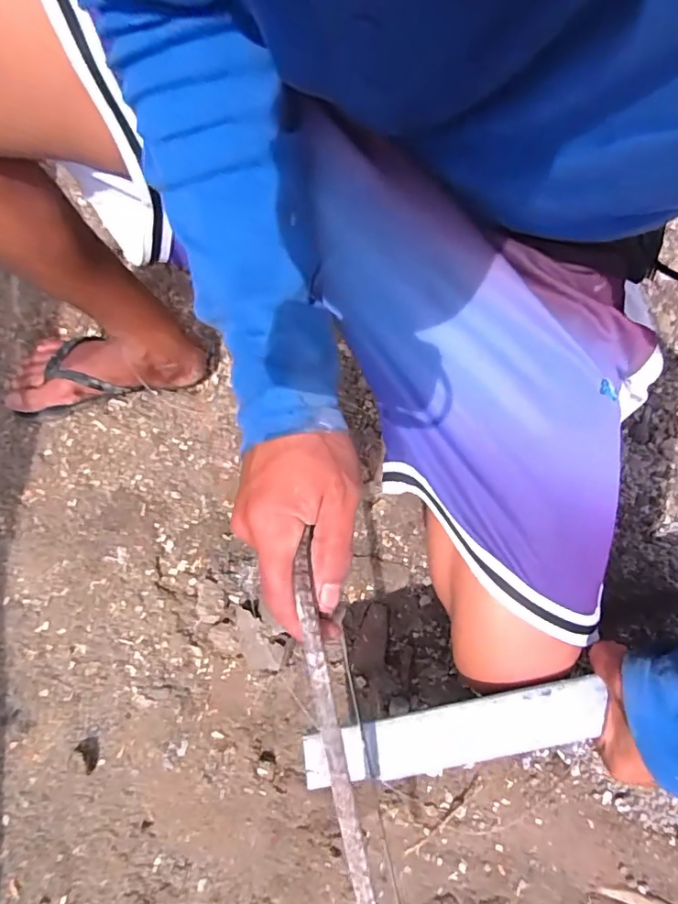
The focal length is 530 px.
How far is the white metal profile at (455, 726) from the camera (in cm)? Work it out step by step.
Endpoints: (305, 770), (607, 705)
Real span: about 22.2 cm
Apparent span = sqrt((607 - 305)^2 + (770 - 705)^2) = 309 px
Depth = focal length * real span / apparent span = 530 * 22.2 / 309 = 38.1 cm
